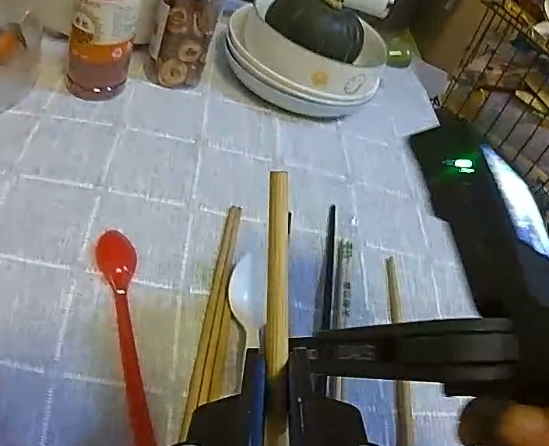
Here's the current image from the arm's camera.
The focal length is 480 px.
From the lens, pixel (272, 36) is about 16.5in away.
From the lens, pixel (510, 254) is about 5.6in away.
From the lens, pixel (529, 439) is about 4.8in away.
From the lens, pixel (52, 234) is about 11.6in away.
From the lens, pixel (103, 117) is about 15.0in away.
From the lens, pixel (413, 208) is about 17.4in away.
